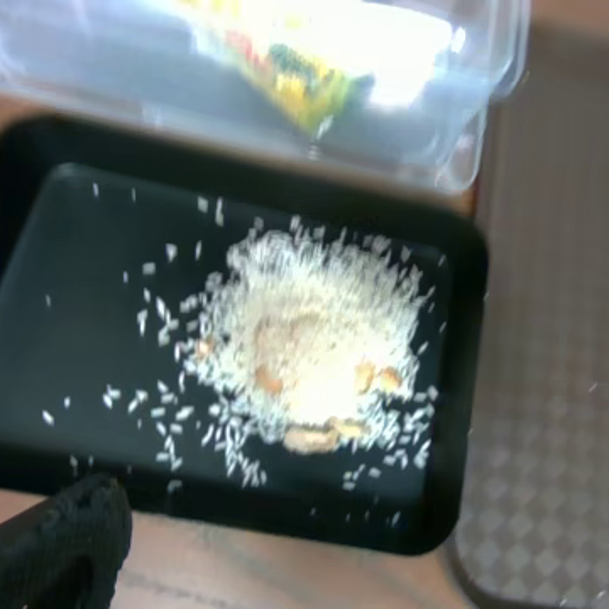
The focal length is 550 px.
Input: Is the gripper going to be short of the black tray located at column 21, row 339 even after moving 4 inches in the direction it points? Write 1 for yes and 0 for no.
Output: 1
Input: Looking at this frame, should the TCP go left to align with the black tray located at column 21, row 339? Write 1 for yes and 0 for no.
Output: 1
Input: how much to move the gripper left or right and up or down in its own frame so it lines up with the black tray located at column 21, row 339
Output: 7.6 inches to the left and 2.8 inches down
